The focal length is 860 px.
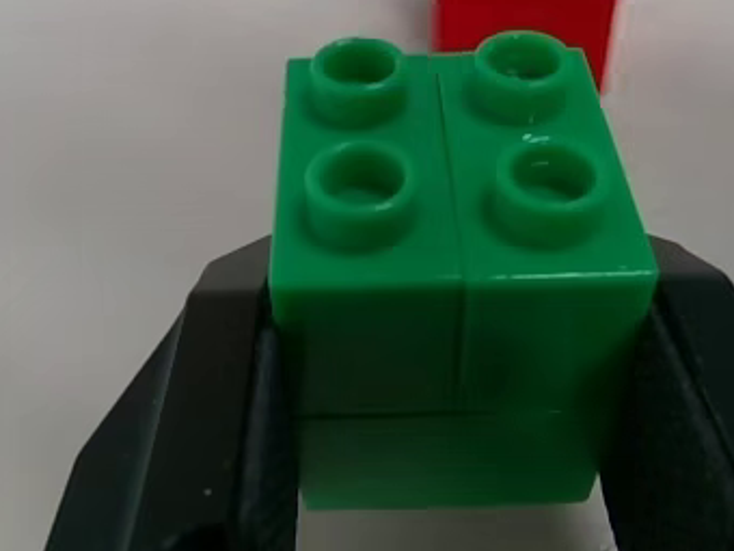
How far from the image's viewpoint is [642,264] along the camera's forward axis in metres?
0.070

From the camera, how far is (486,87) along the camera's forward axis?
83 millimetres

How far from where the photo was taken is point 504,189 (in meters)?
0.072

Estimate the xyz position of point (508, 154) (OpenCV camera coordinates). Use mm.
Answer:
(12, -11, 75)

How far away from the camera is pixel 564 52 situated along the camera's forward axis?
0.087 m

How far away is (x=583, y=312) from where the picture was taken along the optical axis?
0.234 feet

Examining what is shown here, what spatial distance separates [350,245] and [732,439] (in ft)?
0.107

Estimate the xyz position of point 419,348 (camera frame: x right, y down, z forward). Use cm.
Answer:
(0.5, 0.6, 7.4)

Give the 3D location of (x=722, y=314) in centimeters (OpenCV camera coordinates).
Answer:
(3.0, 0.3, 7.1)

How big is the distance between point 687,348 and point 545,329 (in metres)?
0.011

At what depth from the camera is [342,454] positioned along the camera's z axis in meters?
0.085

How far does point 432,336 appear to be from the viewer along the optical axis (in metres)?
0.073

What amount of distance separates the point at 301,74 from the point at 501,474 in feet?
0.152

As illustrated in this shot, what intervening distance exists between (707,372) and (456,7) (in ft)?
0.297

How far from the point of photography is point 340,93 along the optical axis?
0.269ft

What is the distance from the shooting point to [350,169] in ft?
0.253
